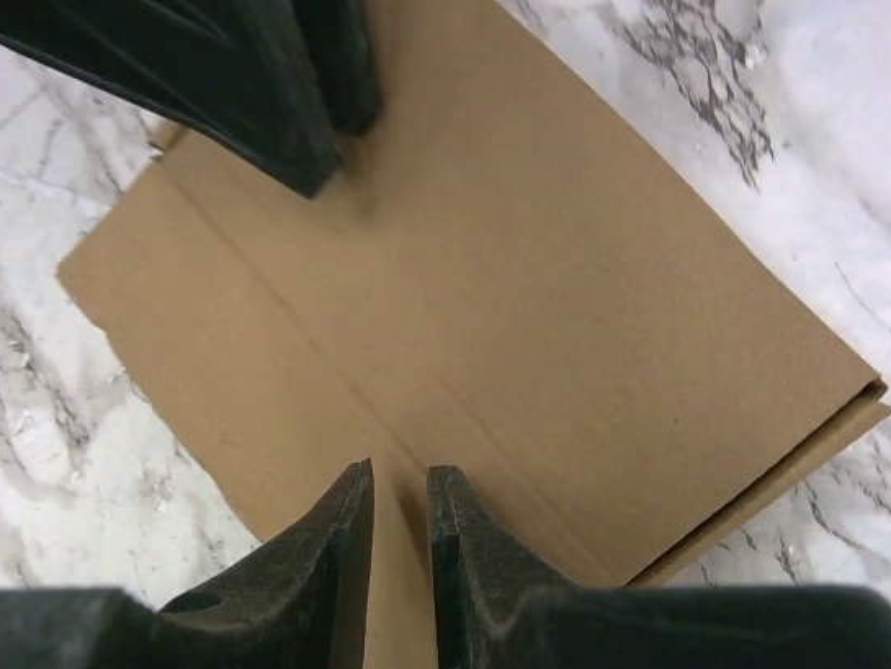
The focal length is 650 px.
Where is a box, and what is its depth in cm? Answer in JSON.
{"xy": [509, 301], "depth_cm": 15.7}
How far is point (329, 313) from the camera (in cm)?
17.0
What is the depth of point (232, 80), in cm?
13.2
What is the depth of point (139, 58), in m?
0.133
